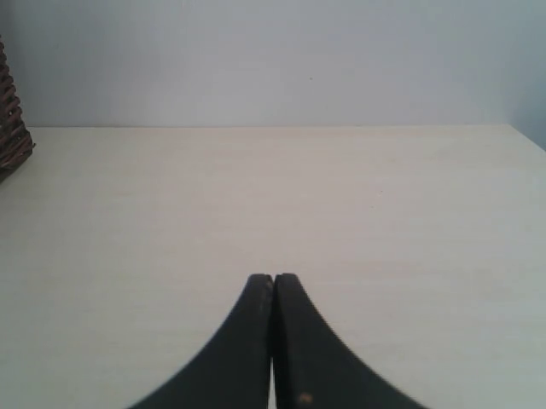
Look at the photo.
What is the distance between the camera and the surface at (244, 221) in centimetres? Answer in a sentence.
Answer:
That's 45.6 centimetres.
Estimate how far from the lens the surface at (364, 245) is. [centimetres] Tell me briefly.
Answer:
About 42.6 centimetres from the camera.
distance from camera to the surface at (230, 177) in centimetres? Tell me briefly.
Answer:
Looks like 53.5 centimetres.
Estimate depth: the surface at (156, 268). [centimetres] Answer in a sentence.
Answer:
The depth is 39.3 centimetres.
